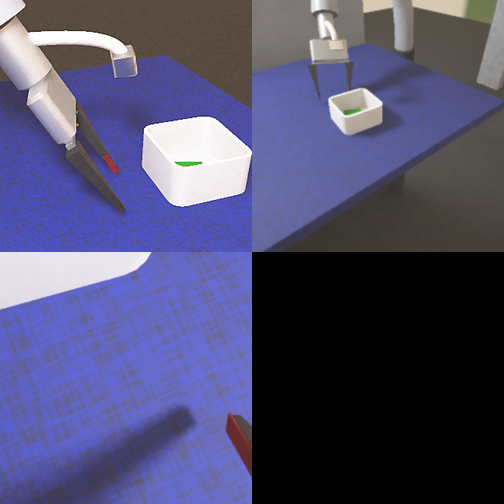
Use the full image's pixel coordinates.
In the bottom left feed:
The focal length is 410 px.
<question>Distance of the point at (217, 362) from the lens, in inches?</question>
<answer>6.3 inches</answer>
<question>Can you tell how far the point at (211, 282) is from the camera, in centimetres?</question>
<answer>16.3 centimetres</answer>
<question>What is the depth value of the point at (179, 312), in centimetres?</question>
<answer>15.9 centimetres</answer>
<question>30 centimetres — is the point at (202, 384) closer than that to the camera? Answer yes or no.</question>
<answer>yes</answer>
